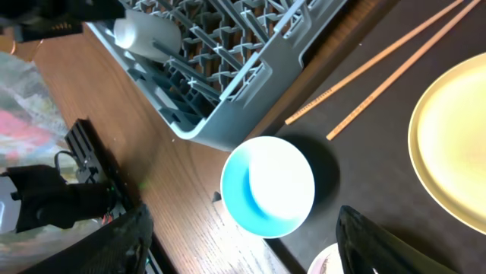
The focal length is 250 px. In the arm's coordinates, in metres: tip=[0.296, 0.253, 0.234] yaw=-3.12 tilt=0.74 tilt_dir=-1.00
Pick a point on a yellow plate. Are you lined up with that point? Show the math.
Yellow plate: pixel (448, 122)
Where the gripper would land if lowered vertically: (324, 195)
Error right in the image ≈ 0.133 m
Error up in the image ≈ 0.079 m
Image right, in the arm's axes = (cos(yaw), sin(yaw)) = (cos(-3.12), sin(-3.12)) = (-1.000, -0.022)
Image up, in the arm's axes = (-sin(yaw), cos(yaw)) = (0.022, -1.000)
Move = error right * image right + error up * image up = 0.133 * (-1.000, -0.022) + 0.079 * (0.022, -1.000) = (-0.131, -0.082) m
Target = tip + move = (0.296, 0.253) + (-0.131, -0.082) = (0.165, 0.171) m
Length of the move = sqrt((-0.131)^2 + (-0.082)^2) = 0.155 m
Lined up (within 0.02 m)? 0.155 >= 0.02, so no
